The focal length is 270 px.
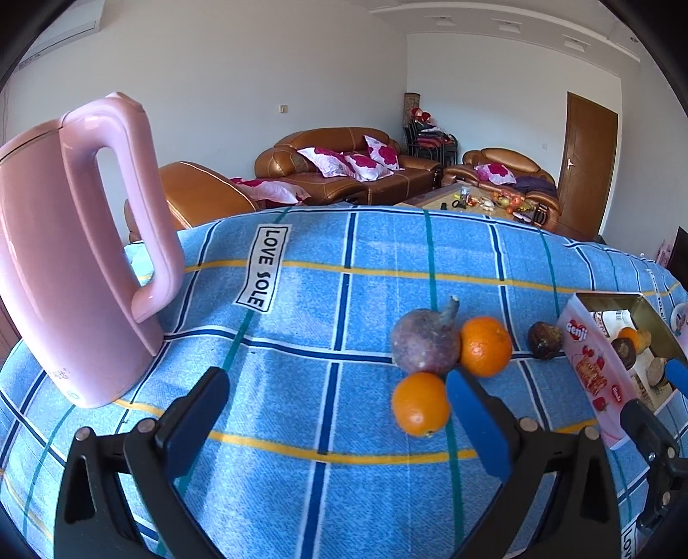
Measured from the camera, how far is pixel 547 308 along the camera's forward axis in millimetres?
213

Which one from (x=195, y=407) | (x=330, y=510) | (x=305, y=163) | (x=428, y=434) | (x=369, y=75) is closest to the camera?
(x=195, y=407)

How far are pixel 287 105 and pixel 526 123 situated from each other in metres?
3.278

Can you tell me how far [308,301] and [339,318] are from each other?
1.17 inches

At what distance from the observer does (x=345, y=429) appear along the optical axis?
14.6 cm

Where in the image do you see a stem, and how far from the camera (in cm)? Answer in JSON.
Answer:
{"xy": [425, 346], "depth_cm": 15.3}

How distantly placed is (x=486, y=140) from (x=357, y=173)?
2540mm

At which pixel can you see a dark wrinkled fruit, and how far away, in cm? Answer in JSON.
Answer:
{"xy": [545, 341], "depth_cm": 16.9}

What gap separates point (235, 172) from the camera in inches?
79.91

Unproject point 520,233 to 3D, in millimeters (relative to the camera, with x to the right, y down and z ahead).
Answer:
(215, -71, 246)

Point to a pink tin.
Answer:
(589,374)

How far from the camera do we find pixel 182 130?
1.484 m

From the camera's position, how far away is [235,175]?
2.036 m

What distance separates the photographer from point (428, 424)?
0.418 feet

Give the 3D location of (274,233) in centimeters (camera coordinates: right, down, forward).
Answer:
(-6.2, -6.0, 25.4)

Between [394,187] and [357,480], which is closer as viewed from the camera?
[357,480]

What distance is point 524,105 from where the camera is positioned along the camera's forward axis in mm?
2270

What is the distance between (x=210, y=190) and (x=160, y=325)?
0.795 m

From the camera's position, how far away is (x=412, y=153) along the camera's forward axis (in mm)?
3373

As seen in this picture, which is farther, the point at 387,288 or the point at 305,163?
the point at 305,163

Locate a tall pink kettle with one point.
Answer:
[73,258]
